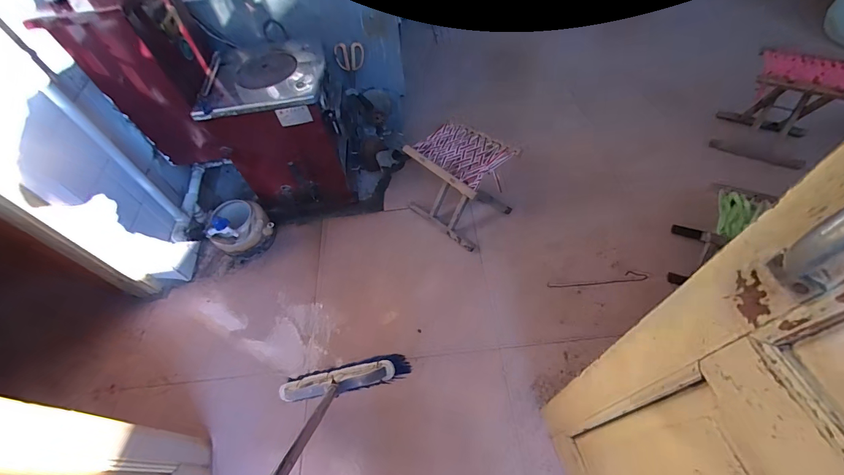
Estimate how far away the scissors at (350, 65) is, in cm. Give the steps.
Edge pixels: (353, 41), (354, 87)
True size across the line of sight ≈ 18.1 cm
Size in pixels = √((354 - 353)² + (87 - 41)²) = 46 px
Focal length ≈ 370 px
Distance = focal length · true size / size in pixels = 370 · 18.1 / 46 = 145.6 cm
